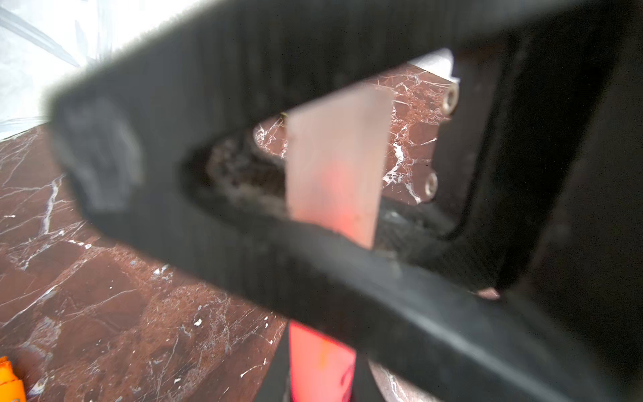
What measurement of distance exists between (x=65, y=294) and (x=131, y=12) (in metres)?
0.439

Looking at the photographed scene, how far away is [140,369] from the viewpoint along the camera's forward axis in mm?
195

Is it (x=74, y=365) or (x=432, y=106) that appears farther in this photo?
(x=432, y=106)

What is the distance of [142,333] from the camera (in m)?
0.210

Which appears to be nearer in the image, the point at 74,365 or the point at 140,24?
the point at 74,365

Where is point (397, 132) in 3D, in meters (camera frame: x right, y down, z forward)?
(0.135, -0.109, 0.394)

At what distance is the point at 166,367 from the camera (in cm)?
19.7

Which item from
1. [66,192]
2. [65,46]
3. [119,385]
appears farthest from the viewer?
[65,46]

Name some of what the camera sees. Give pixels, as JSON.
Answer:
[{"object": "cap", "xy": [334, 163]}, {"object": "red-pink pen", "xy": [322, 365]}]

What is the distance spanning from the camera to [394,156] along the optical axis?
0.359 meters

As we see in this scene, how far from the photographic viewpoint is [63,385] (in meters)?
0.187

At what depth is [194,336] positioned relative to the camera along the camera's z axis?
211 mm

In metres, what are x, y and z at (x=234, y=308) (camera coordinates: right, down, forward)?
(-0.086, 0.102, 0.226)

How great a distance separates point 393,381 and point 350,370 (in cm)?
18.2

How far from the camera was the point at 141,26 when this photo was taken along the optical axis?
41.6 centimetres

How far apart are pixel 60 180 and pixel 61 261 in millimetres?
123

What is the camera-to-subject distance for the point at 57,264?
0.787 feet
